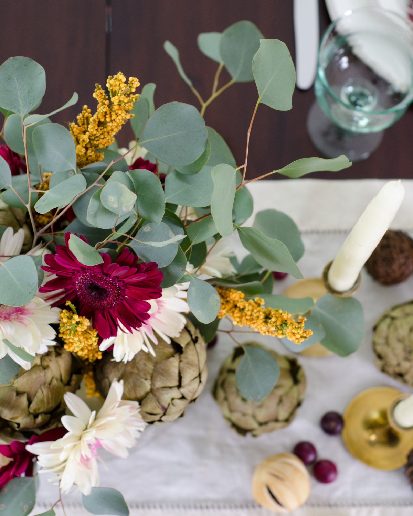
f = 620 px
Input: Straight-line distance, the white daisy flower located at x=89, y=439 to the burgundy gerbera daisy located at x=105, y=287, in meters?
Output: Taking depth into account, the white daisy flower located at x=89, y=439 and the burgundy gerbera daisy located at x=105, y=287 are 0.128 meters apart.
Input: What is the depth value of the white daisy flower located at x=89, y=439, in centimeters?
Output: The camera is separated from the white daisy flower located at x=89, y=439 by 48.2 centimeters.
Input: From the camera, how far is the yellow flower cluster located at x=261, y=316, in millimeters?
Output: The camera sees the yellow flower cluster located at x=261, y=316 at a depth of 474 millimeters.
